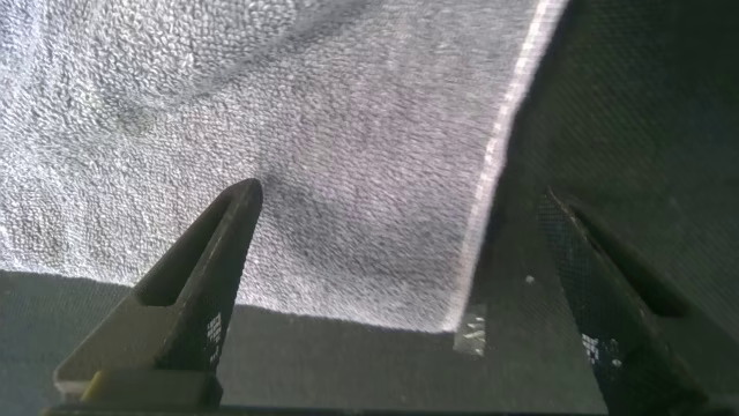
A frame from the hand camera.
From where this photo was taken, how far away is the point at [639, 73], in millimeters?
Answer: 114 millimeters.
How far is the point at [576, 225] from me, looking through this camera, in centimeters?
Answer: 10.1 centimeters.
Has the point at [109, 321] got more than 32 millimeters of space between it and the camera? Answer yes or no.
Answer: Yes.
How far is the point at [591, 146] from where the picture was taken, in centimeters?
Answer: 12.6 centimeters.
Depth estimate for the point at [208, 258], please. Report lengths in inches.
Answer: 3.4 inches.
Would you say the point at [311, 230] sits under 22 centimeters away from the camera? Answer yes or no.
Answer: Yes.
